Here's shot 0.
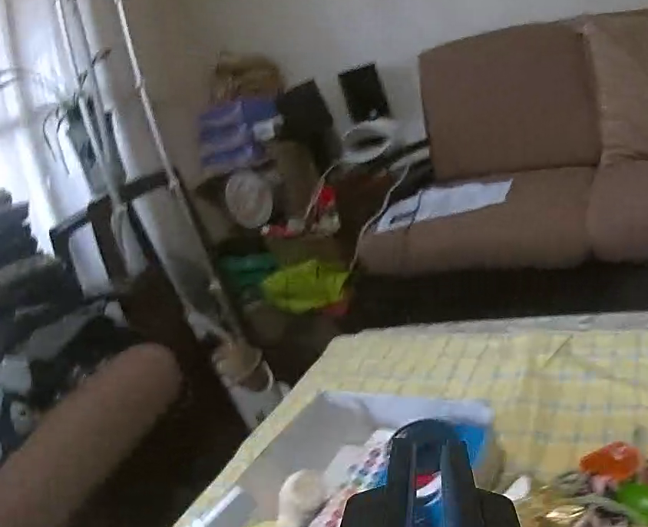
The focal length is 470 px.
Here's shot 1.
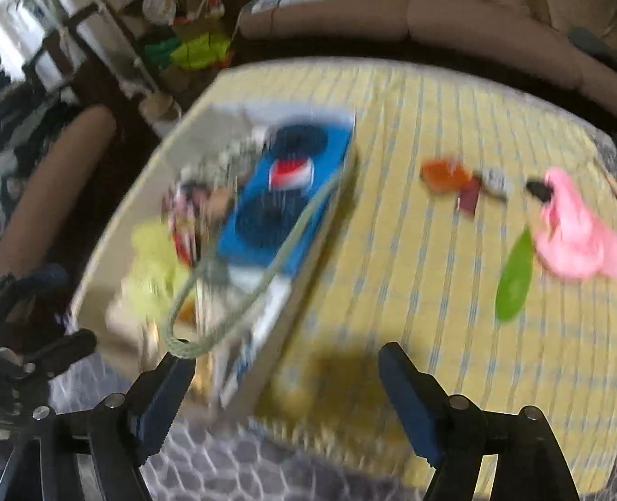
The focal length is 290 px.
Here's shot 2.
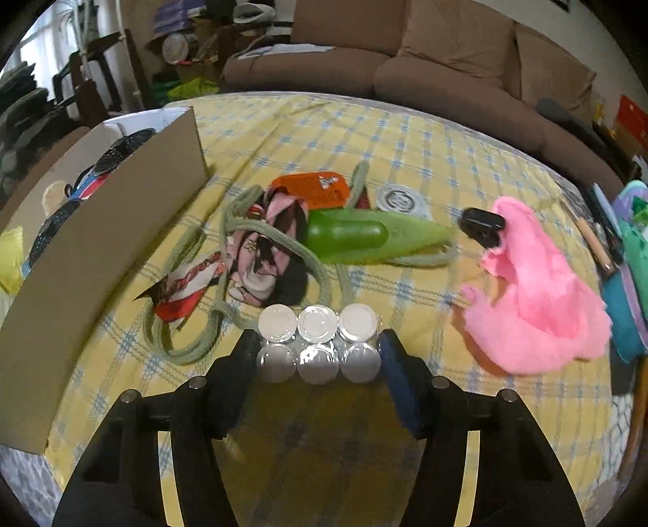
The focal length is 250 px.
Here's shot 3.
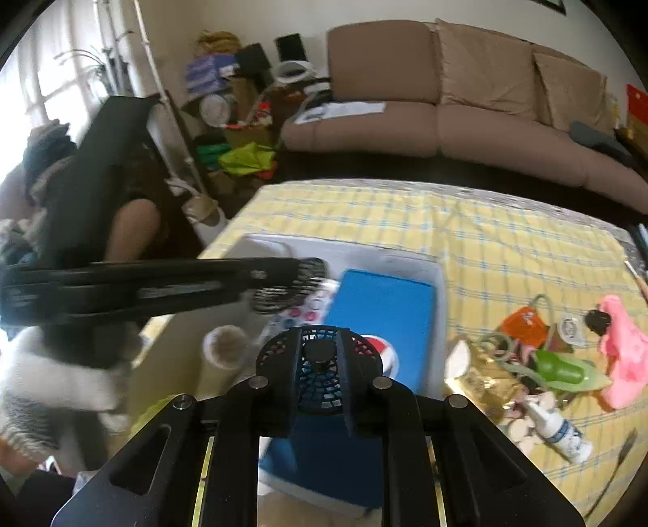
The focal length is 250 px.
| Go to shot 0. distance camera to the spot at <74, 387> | 0.9 metres |
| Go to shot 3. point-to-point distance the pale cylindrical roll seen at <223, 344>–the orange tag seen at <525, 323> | 0.3 metres |
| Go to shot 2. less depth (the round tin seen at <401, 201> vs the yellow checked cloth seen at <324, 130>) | the round tin |
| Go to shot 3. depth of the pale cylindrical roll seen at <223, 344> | 0.2 metres |
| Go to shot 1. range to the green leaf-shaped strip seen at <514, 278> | 0.2 metres |
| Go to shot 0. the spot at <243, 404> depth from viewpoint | 1.3 metres |
